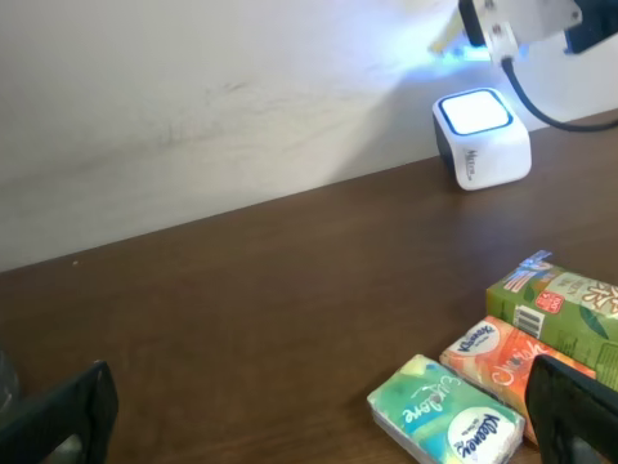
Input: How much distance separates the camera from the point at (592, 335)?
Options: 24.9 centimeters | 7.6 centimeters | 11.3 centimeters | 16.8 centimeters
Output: 24.9 centimeters
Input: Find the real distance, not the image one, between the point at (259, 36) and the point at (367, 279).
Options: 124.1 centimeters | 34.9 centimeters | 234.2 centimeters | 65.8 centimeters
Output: 34.9 centimeters
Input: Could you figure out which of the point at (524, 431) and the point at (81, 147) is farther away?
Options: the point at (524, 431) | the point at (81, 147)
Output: the point at (81, 147)
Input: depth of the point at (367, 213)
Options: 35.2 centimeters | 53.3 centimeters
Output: 53.3 centimeters
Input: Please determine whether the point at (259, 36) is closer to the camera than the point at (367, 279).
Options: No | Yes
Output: No
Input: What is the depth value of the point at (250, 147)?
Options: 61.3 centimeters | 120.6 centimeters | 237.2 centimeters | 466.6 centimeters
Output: 61.3 centimeters
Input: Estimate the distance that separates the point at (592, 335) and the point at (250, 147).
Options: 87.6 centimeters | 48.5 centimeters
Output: 48.5 centimeters
